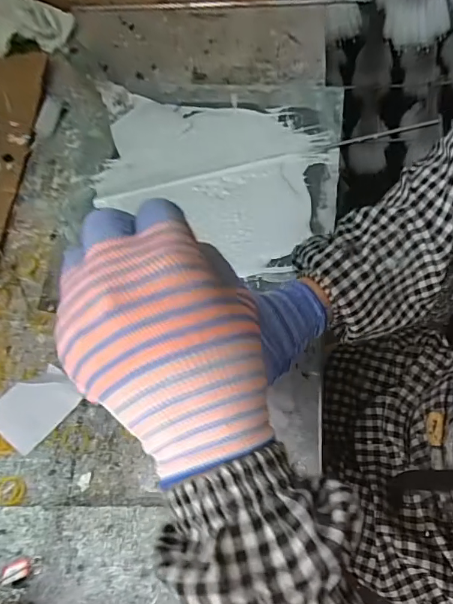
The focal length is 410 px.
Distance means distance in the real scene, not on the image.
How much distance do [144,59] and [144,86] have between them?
5.1cm

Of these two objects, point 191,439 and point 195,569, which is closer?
point 195,569

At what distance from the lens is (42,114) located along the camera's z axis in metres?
0.680

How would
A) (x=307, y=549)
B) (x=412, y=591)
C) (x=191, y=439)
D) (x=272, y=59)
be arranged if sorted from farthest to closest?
(x=272, y=59)
(x=412, y=591)
(x=191, y=439)
(x=307, y=549)

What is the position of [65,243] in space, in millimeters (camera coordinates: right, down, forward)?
(-183, -52, 576)

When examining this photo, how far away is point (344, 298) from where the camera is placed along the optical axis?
1.057 ft

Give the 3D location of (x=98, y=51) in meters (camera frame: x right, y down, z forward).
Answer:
(-0.155, -0.310, 0.715)

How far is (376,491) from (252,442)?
32.5 centimetres

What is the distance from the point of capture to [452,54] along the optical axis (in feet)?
4.084

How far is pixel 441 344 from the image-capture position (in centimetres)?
49.3

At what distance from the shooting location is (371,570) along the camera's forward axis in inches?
15.42

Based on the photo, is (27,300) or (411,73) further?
(411,73)

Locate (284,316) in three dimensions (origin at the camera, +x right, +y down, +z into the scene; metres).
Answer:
(0.046, 0.016, 0.314)

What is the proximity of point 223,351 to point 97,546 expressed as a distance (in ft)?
1.055

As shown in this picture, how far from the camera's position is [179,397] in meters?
0.181

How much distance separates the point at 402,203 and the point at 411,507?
32.6 cm

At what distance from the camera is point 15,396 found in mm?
481

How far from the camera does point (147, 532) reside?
38.1cm

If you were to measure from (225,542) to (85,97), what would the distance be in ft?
2.179

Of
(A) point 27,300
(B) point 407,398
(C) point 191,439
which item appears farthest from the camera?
(A) point 27,300

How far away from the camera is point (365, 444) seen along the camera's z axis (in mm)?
475

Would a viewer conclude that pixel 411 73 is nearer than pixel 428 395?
No

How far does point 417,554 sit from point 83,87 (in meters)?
0.736
